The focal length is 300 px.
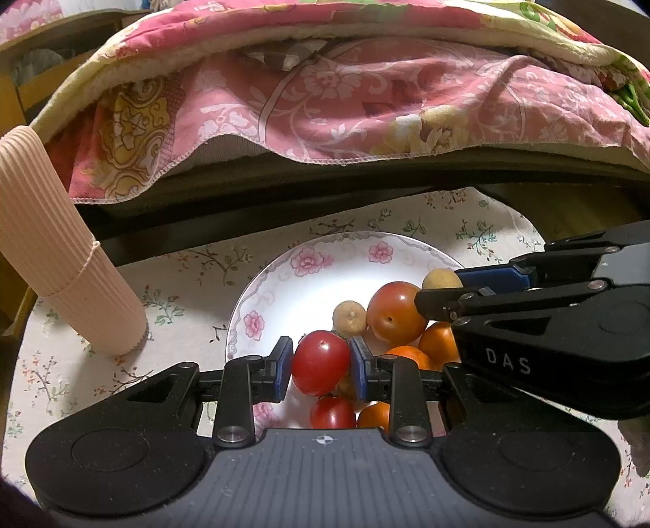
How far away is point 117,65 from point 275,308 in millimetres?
215

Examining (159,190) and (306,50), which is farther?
(159,190)

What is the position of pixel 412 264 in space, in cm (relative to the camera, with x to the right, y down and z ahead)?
(6.9, -0.7, 22.9)

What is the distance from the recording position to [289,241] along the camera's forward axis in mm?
256

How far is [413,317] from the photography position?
17.8cm

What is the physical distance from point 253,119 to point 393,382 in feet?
0.562

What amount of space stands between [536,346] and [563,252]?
0.292ft

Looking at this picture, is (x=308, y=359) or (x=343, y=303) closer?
(x=308, y=359)

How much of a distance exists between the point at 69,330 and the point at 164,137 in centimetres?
20.9

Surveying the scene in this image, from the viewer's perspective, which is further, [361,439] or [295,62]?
[295,62]

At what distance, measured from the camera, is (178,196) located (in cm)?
23.6

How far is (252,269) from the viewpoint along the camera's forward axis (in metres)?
0.259

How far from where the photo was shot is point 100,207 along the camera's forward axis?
0.232 meters

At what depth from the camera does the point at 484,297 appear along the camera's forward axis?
0.365 feet

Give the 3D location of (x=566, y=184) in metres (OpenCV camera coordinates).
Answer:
(0.311, -0.114, 0.285)

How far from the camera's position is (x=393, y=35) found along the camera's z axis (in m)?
0.192

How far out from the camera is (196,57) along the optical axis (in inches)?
6.23
